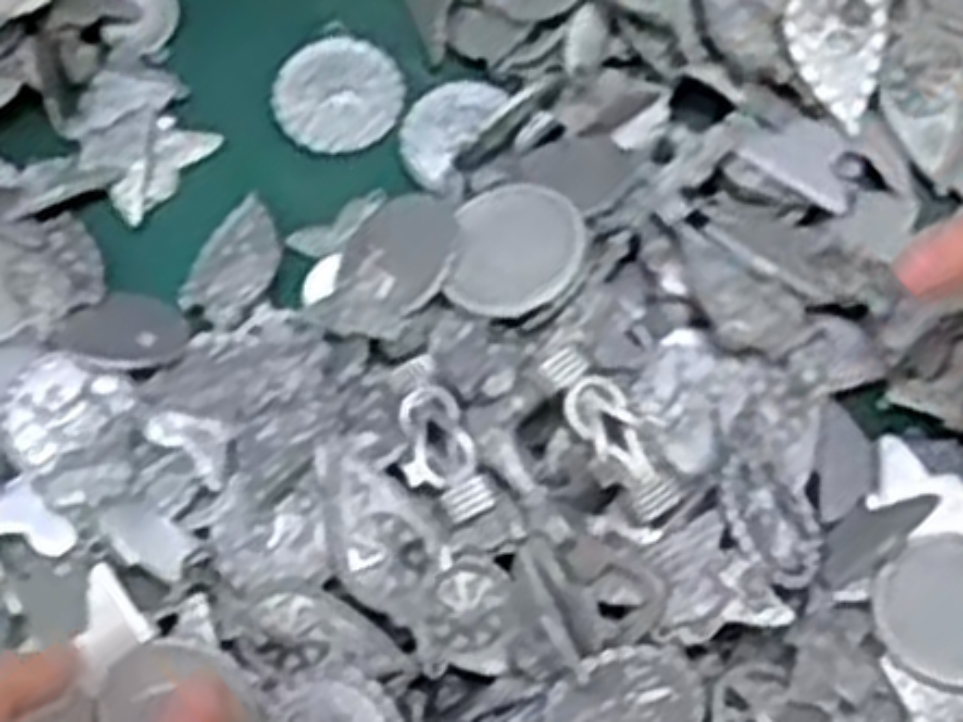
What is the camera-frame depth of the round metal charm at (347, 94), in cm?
48.8
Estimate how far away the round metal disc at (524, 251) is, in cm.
42.9
